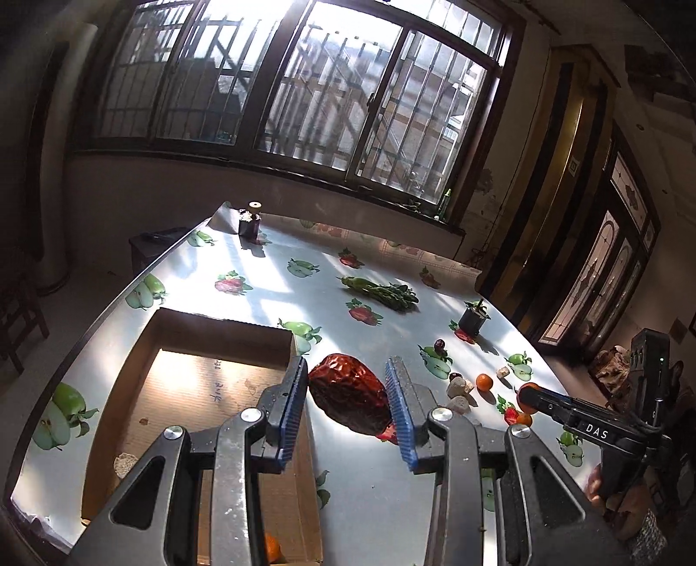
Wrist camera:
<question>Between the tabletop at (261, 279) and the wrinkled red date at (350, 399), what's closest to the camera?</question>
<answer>the wrinkled red date</answer>
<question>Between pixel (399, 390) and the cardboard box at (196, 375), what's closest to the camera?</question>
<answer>pixel (399, 390)</answer>
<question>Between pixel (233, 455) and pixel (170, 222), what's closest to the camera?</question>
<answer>pixel (233, 455)</answer>
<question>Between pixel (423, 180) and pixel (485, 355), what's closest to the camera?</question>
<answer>pixel (485, 355)</answer>
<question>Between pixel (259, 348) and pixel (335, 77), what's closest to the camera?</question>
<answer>pixel (259, 348)</answer>
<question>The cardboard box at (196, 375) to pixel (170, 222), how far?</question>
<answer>about 134.8 centimeters</answer>
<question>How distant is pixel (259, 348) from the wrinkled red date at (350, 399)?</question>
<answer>about 28.8 centimeters</answer>
